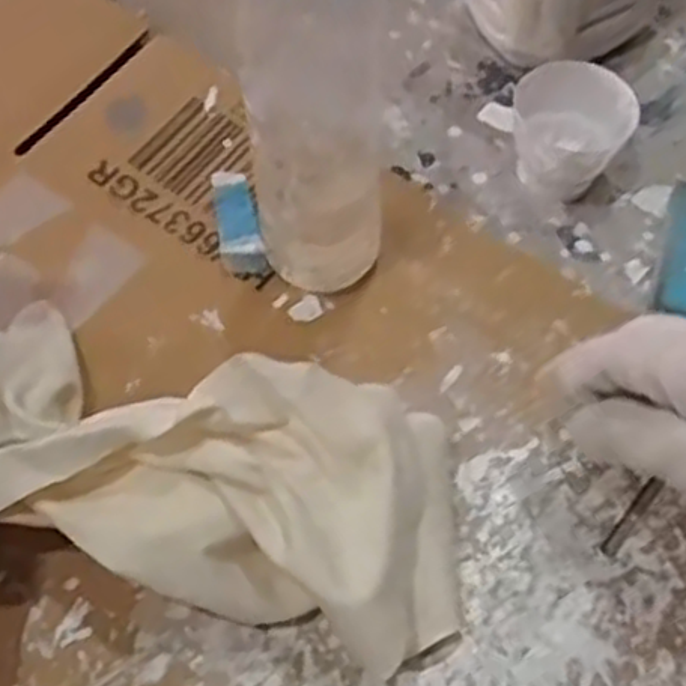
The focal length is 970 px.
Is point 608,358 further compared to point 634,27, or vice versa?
point 634,27

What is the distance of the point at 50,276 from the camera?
51.8 centimetres

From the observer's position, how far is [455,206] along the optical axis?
561 millimetres

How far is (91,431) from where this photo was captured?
0.381 m

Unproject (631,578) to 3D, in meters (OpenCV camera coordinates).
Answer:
(0.131, 0.107, 0.431)

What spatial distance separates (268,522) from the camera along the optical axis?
1.254 ft

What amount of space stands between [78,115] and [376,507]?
0.319 meters

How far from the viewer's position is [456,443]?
1.545ft

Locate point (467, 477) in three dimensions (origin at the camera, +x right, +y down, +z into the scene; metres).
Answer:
(0.059, 0.065, 0.461)

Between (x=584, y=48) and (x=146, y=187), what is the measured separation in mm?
267

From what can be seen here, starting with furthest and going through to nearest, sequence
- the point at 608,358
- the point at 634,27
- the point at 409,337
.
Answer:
the point at 634,27, the point at 409,337, the point at 608,358

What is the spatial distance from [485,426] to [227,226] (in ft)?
0.545

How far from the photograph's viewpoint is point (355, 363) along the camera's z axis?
49.4cm

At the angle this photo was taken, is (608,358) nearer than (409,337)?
Yes

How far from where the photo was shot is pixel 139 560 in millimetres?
385

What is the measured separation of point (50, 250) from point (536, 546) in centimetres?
29.5

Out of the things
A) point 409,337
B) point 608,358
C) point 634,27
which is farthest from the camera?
point 634,27

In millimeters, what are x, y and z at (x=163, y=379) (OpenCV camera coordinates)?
(-90, 20, 489)

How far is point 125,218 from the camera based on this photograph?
538 millimetres

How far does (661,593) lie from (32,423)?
290 millimetres

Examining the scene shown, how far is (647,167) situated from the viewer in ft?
1.919

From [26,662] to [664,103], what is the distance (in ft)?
1.546
